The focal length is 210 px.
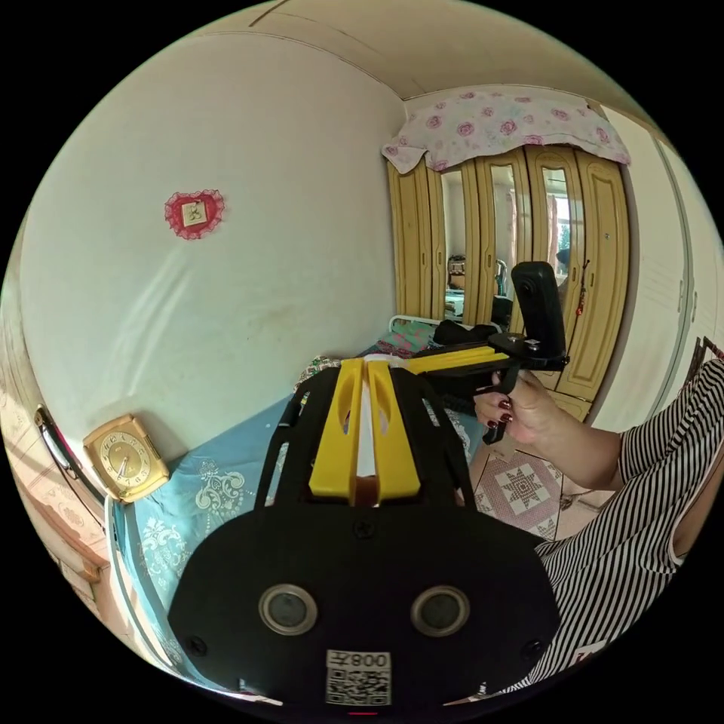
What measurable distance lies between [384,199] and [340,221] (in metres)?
0.528

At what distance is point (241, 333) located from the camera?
0.939 meters

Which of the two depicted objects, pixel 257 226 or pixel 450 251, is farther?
pixel 450 251

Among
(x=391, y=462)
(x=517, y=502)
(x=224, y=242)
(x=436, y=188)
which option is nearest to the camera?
(x=391, y=462)

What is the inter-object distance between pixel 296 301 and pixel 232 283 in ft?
1.228

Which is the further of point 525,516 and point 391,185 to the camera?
point 391,185

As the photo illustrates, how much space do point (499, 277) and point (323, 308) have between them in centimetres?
128.0

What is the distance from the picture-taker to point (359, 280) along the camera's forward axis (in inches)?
56.43

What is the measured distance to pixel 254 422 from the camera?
103.5cm

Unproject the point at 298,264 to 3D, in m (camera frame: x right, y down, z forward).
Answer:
(-0.374, -0.570, 1.052)

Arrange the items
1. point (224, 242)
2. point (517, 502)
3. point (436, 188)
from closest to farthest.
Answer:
point (224, 242) → point (517, 502) → point (436, 188)

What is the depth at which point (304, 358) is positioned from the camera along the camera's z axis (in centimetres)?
126.7

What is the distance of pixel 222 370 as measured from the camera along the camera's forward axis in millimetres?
910

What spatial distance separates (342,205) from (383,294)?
76.7 cm

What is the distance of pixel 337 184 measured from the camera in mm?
1022

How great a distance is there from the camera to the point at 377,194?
1279mm

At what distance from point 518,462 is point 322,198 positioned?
2174mm

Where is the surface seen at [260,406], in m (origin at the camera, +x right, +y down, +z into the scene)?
(-0.606, 0.216, 1.117)

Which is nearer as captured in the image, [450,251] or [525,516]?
[525,516]

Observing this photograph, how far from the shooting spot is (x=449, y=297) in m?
1.562

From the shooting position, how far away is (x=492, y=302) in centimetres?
144.8

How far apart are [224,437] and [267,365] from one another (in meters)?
0.456

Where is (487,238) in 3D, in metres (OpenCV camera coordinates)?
(0.845, -0.901, 1.172)
